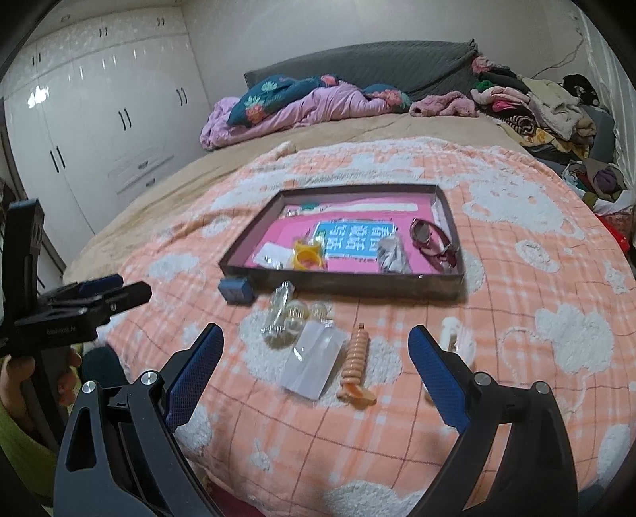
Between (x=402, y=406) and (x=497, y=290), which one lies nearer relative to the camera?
(x=402, y=406)

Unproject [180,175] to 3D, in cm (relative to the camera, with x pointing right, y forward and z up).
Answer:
(-78.6, 120.2, 50.3)

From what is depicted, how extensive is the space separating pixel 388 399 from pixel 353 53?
2.285 meters

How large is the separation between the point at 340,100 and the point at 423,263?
55.38 inches

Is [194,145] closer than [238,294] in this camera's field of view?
No

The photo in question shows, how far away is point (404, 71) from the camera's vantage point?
1.414 metres

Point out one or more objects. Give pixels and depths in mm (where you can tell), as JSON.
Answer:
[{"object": "shallow dark box", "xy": [342, 284], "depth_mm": 267}, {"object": "peach spiral hair clip", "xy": [356, 366], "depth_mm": 203}, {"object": "small blue box", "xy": [235, 290], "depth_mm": 291}, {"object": "flat clear bag", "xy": [314, 364]}, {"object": "silvery packet", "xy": [392, 251], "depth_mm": 269}, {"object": "white clip", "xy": [457, 342], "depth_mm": 180}]

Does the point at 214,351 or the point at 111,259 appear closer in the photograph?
the point at 214,351

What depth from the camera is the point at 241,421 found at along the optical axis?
0.192m

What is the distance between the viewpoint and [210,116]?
153.9 centimetres

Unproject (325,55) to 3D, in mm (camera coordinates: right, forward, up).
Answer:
(84, 1572, 1813)

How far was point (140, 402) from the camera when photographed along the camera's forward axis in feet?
0.179

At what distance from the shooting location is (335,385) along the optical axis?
205 millimetres

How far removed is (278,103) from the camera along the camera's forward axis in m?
1.340

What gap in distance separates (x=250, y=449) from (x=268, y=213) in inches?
14.62

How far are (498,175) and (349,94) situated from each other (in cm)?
120.9

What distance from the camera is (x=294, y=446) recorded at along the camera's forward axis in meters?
0.167

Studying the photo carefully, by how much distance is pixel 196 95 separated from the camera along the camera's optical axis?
2.137m
